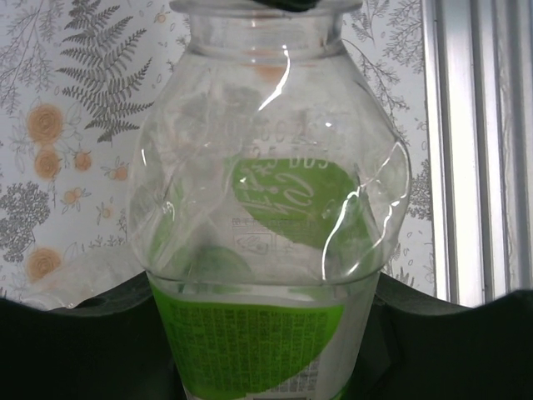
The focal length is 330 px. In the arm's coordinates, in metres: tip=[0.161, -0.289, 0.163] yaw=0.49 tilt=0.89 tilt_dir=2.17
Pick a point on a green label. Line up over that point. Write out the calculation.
Green label: at (234, 350)
Spot straight below the gripper: (289, 223)
Gap right in the picture ≈ 0.005 m, ignoring height (the point only appears left of the landing spot because of the viewpoint)
Gap up in the picture ≈ -0.013 m
Picture right, in the arm's axes = (cos(yaw), sin(yaw)) = (cos(0.49), sin(0.49)) = (0.882, 0.471)
Picture up, in the arm's axes = (-sin(yaw), cos(yaw)) = (-0.471, 0.882)
Move = gap right · picture right + gap up · picture up = 0.005 · (0.882, 0.471) + (-0.013) · (-0.471, 0.882) = (0.011, -0.009) m
Goal = tip + move = (0.161, -0.289) + (0.011, -0.009) = (0.172, -0.298) m
Length of the move = √(0.011² + (-0.009)²) = 0.014 m
Lined up already (within 0.02 m)? 0.014 < 0.02, so yes
